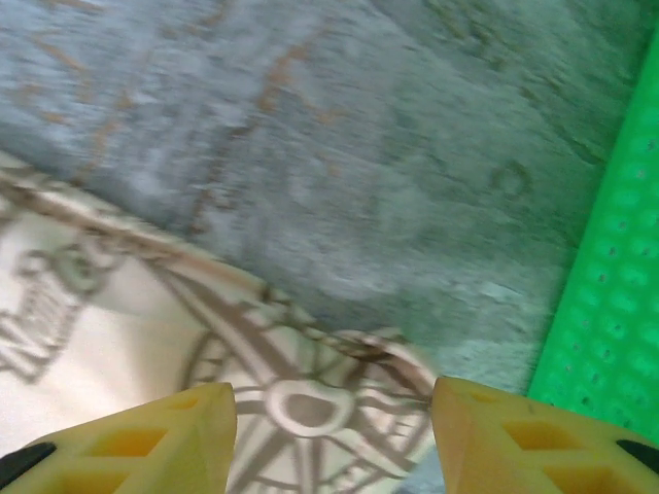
the cloth seen at 122,316 fingertip range = 5.7 centimeters.
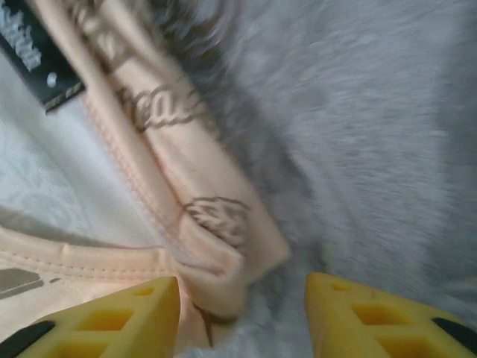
the small dark neck label seen at 50,77 fingertip range = 9.2 centimeters.
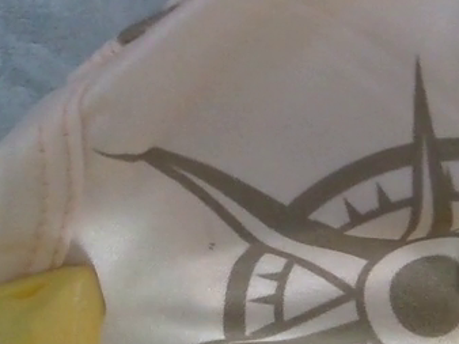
the spiky compass star seen at 367,329 fingertip range = 1.8 centimeters.
